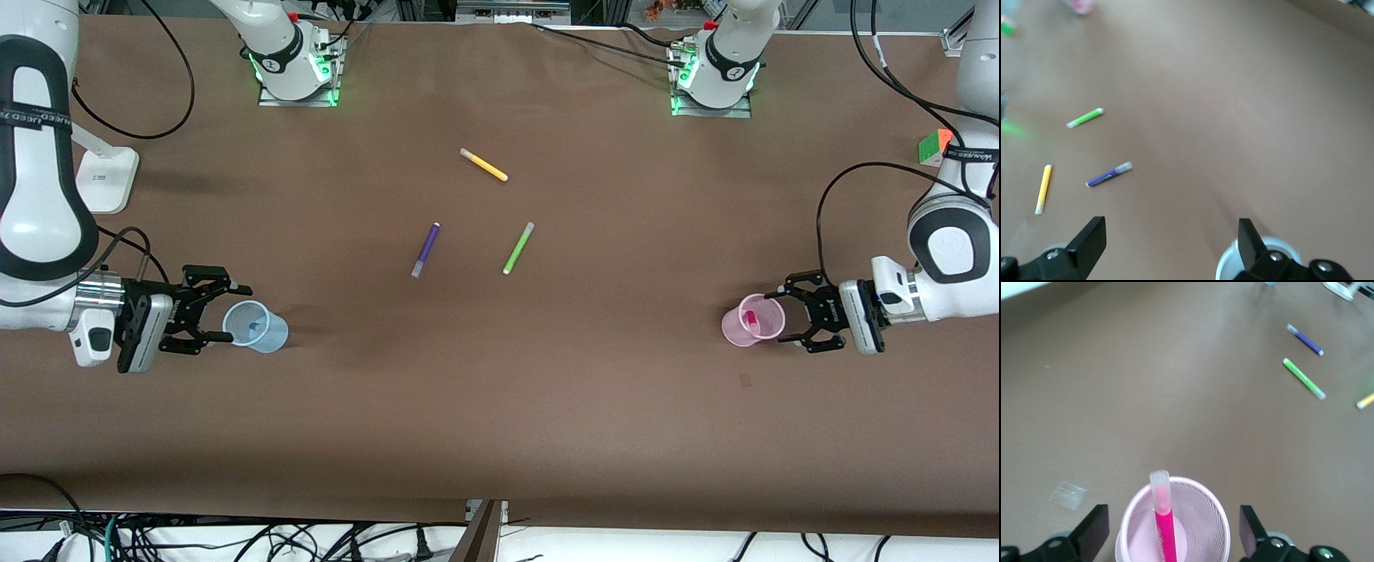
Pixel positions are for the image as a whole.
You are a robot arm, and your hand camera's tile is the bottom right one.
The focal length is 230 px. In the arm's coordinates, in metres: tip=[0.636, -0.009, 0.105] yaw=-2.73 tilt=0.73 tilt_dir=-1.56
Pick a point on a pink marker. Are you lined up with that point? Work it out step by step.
Pink marker: pixel (1163, 515)
Spot straight below the gripper: (1162, 520)
Gap right in the picture ≈ 0.000 m
Gap up in the picture ≈ 0.003 m
Picture right, in the arm's axes = (cos(yaw), sin(yaw)) = (cos(-2.73), sin(-2.73)) = (-0.916, -0.400)
Picture up, in the arm's axes = (-sin(yaw), cos(yaw)) = (0.400, -0.916)
Move = gap right × picture right + gap up × picture up = 0.000 × (-0.916, -0.400) + 0.003 × (0.400, -0.916) = (0.001, -0.003) m
Target = tip + move = (0.636, -0.009) + (0.001, -0.003) = (0.637, -0.012) m
Length of the move = √(0.001² + (-0.003)²) = 0.003 m
Lined up (within 0.02 m)? 0.003 < 0.02, so yes
